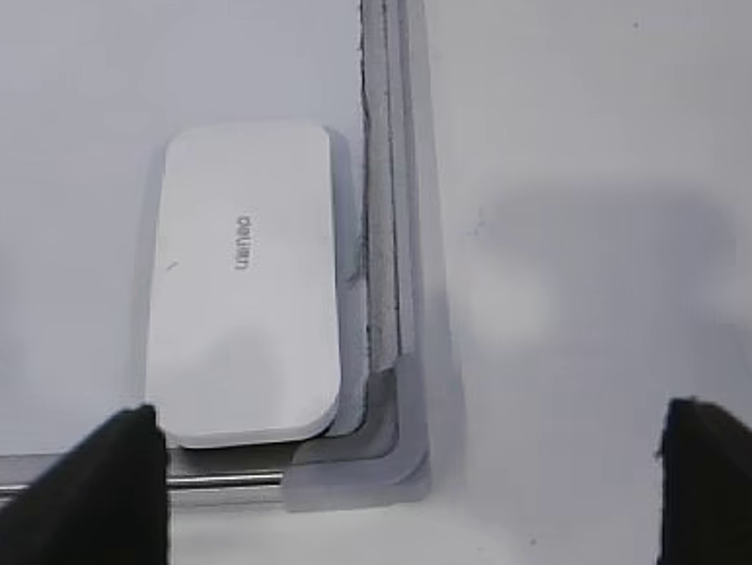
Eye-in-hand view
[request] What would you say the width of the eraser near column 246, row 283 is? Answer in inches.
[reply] 2.4
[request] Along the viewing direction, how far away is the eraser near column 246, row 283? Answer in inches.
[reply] 12.9
